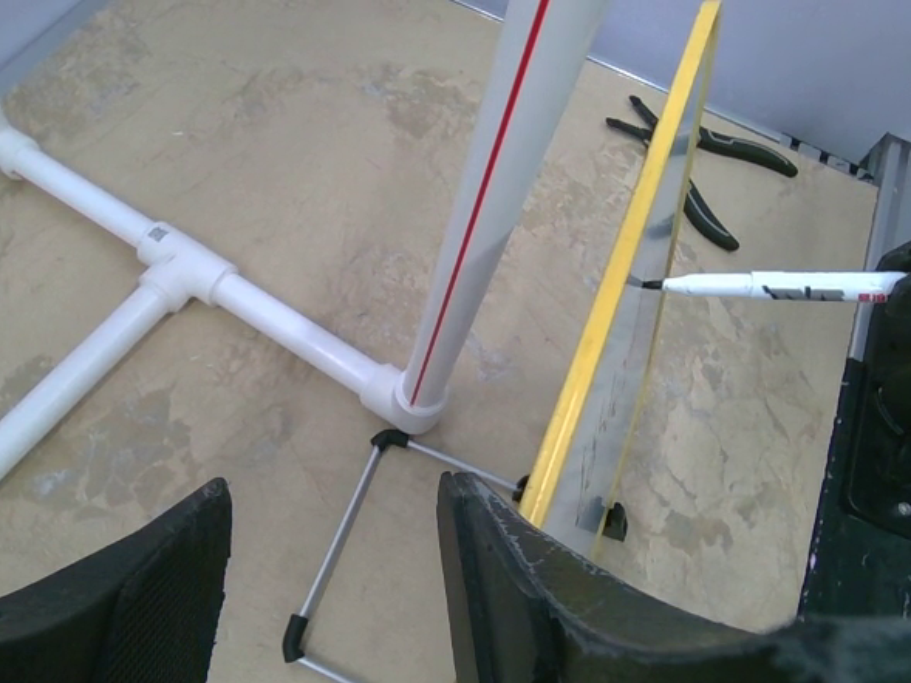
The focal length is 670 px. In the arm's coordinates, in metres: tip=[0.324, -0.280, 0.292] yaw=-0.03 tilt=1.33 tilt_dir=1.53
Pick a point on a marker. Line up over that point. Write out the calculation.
Marker: pixel (774, 285)
Where the gripper would land: (335, 636)
Gap right in the picture ≈ 0.145 m
Gap up in the picture ≈ 0.086 m
Picture right, in the arm's axes = (cos(yaw), sin(yaw)) = (cos(-0.03), sin(-0.03)) = (1.000, -0.030)
Picture up, in the arm's axes = (-sin(yaw), cos(yaw)) = (0.030, 1.000)
Move = gap right × picture right + gap up × picture up = 0.145 × (1.000, -0.030) + 0.086 × (0.030, 1.000) = (0.148, 0.082) m
Target = tip + move = (0.324, -0.280) + (0.148, 0.082) = (0.472, -0.198) m
Length of the move = √(0.148² + 0.082²) = 0.169 m
Lined up before the move (within 0.02 m)? 0.169 ≥ 0.02, so no
